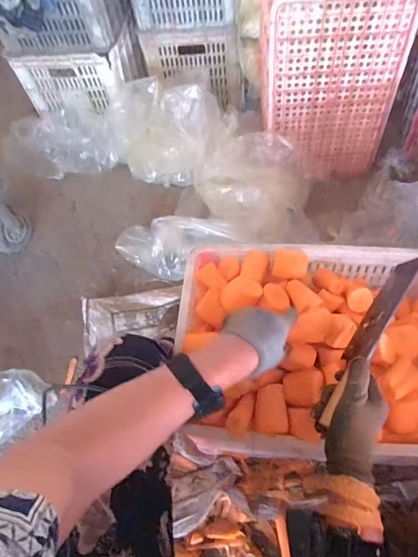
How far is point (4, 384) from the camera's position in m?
0.85

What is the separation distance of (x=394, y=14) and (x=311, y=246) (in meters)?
0.57

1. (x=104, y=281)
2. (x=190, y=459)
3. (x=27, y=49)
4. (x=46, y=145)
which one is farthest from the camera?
(x=46, y=145)

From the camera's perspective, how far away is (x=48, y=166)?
4.185 ft

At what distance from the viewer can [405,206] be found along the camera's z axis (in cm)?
98.9

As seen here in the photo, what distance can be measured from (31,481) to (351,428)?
1.052ft

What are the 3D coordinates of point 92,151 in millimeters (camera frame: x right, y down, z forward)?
(-368, -407, 1249)

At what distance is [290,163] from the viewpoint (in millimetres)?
1039

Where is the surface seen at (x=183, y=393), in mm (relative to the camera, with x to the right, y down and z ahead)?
(-24, 120, 373)

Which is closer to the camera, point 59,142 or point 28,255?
point 28,255

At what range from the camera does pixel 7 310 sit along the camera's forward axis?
41.26 inches

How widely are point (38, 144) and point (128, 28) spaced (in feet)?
1.59

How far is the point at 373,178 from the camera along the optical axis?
108.5cm

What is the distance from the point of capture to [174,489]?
2.359 ft

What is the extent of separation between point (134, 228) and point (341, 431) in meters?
0.86

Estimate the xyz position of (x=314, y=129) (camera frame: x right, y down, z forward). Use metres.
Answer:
(0.311, -0.425, 1.043)

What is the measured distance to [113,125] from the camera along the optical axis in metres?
1.15

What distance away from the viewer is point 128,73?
1272 mm

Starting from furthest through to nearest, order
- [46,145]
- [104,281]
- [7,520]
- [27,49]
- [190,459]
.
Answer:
[46,145], [27,49], [104,281], [190,459], [7,520]

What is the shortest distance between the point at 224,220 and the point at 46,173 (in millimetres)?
645

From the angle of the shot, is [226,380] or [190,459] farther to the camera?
[190,459]

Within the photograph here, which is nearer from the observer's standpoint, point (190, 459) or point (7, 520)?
point (7, 520)

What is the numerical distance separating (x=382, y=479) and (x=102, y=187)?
3.827ft
